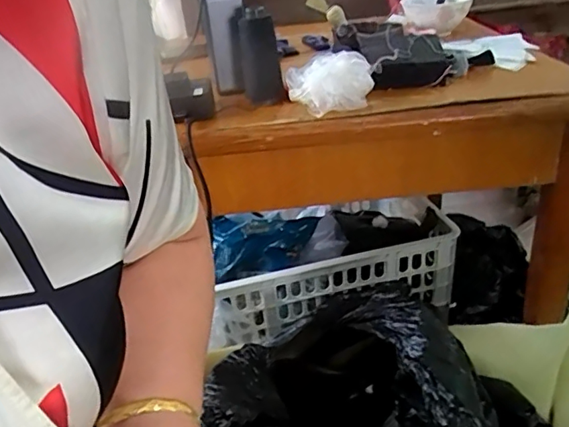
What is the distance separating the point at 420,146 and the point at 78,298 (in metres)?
0.49

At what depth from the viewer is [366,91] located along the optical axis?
2.016ft

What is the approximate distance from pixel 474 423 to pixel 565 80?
0.44 m

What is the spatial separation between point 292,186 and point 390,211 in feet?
1.93

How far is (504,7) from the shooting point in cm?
121.1

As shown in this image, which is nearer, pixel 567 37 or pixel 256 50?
pixel 256 50

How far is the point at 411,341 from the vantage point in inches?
24.82

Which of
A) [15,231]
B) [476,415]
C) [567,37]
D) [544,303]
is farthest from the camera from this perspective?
[567,37]

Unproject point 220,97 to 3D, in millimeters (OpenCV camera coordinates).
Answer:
(-86, -156, 701)

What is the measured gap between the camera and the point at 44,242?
192 millimetres

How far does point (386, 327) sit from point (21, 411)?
534 mm

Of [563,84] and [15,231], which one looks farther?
[563,84]

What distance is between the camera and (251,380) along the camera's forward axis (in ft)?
2.16

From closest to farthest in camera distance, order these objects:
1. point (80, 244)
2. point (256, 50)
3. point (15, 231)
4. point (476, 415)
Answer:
point (15, 231) < point (80, 244) < point (476, 415) < point (256, 50)

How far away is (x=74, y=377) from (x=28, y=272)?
50mm

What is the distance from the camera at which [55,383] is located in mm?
209

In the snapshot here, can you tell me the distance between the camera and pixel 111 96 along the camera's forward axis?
0.735ft

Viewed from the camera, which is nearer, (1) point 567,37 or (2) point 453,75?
(2) point 453,75

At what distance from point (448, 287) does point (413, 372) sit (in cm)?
36.4

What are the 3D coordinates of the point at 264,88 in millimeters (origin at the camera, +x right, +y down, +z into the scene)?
(-25, -158, 665)

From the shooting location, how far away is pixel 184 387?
0.31m

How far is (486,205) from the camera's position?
1.52m

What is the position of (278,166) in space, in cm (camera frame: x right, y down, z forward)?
(-0.7, -5.6, 62.9)
